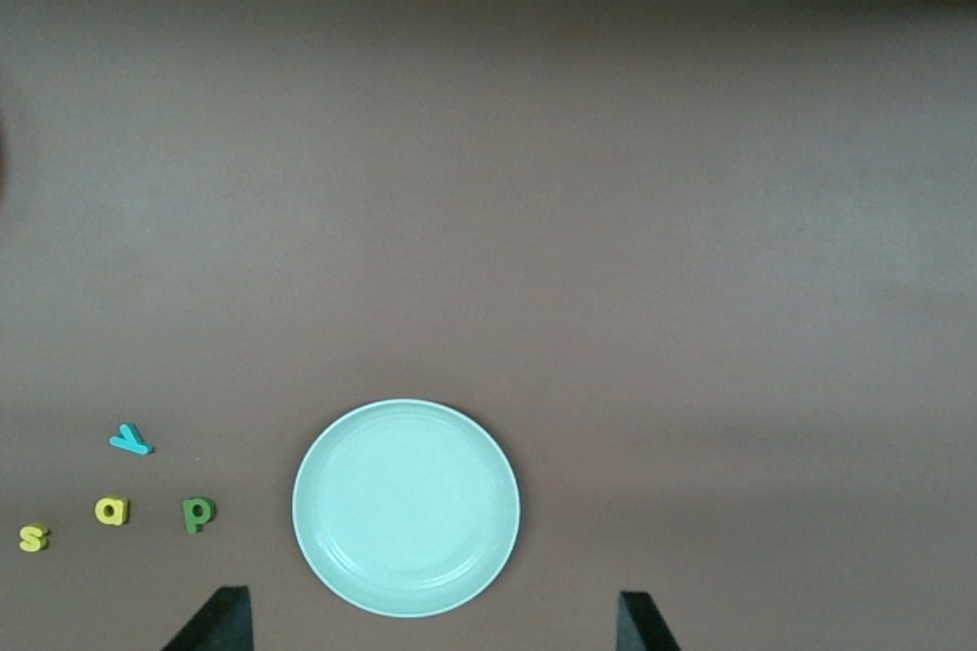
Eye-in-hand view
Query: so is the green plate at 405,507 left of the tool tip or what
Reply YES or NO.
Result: YES
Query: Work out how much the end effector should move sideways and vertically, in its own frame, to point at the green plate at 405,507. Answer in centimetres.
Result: left 5.4 centimetres, down 10.2 centimetres
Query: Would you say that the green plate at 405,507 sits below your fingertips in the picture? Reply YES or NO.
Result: NO
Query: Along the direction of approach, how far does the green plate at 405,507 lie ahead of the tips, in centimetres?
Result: ~39.0 centimetres
